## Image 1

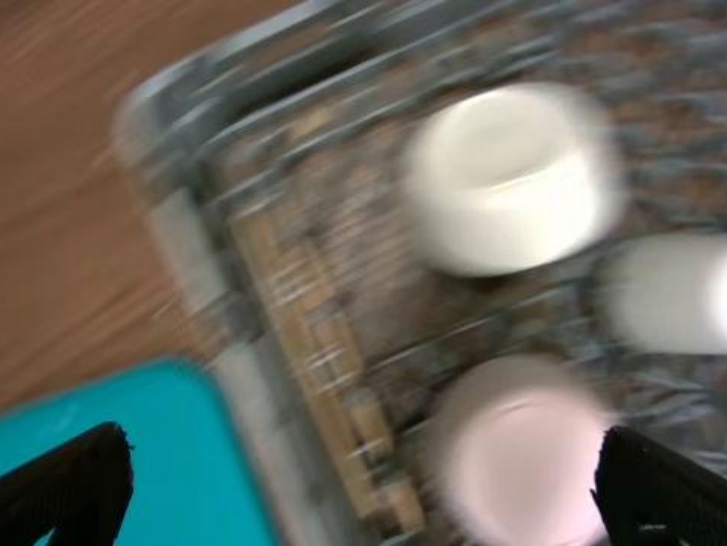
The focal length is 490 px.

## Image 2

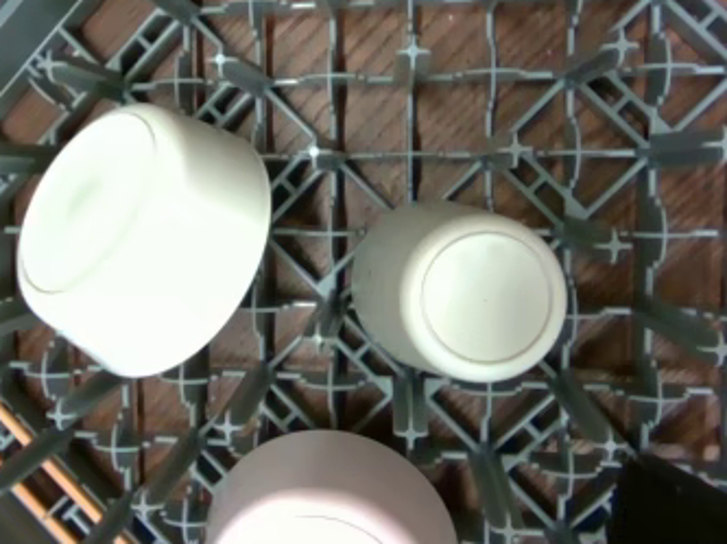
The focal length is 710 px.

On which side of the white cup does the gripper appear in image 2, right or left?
Right.
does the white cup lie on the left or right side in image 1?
Right.
